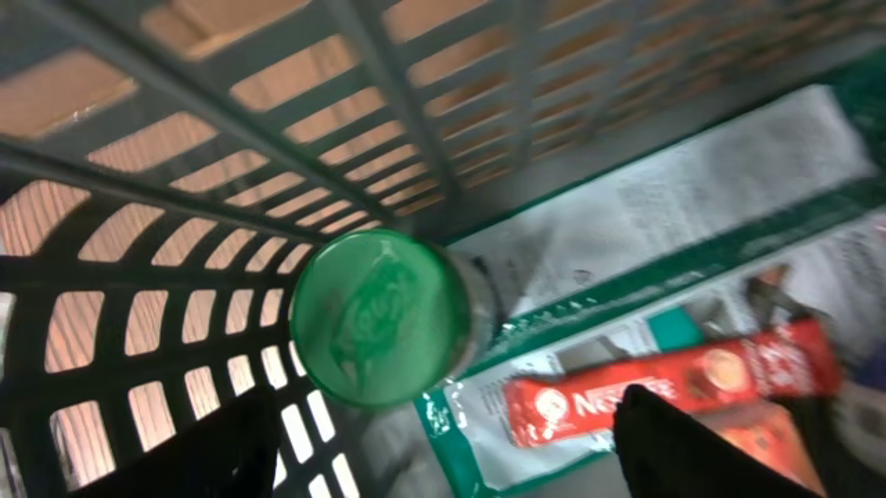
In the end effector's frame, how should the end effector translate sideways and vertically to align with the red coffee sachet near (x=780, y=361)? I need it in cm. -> Right by 15.9 centimetres, down by 6.8 centimetres.
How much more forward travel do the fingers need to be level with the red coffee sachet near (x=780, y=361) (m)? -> Roughly 0.096 metres.
